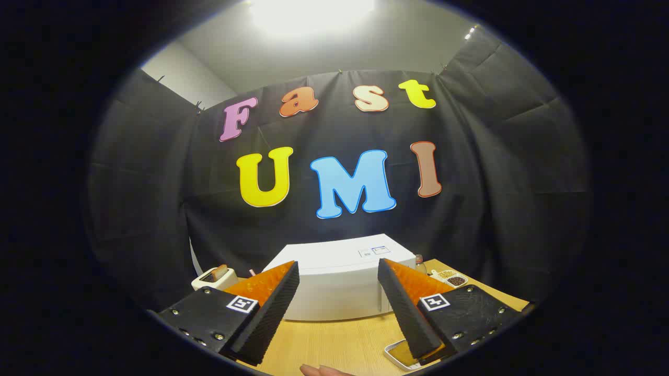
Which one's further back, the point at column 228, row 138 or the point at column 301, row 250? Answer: point at column 228, row 138
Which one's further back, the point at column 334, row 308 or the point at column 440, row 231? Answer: point at column 440, row 231
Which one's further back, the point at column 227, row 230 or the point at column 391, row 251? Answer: point at column 227, row 230
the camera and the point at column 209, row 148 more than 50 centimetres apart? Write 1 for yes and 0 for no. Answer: 1
